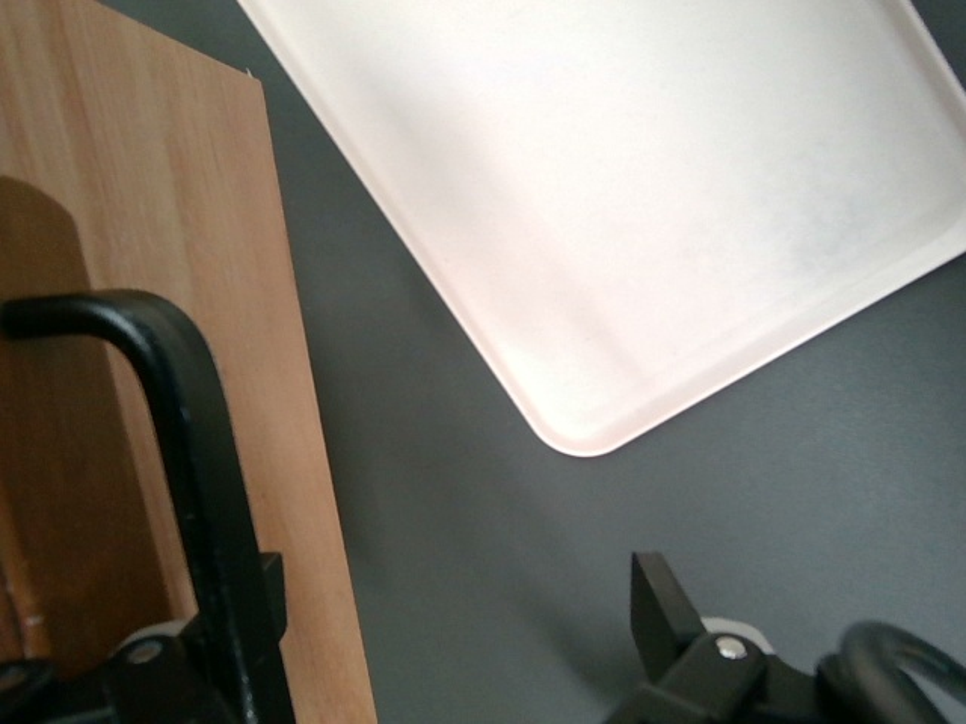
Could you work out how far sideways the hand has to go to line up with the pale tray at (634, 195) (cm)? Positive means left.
-8.8

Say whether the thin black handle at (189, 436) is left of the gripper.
Yes

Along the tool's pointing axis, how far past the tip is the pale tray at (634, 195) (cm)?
18.0

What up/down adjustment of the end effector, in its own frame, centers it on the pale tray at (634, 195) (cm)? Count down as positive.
-12.3

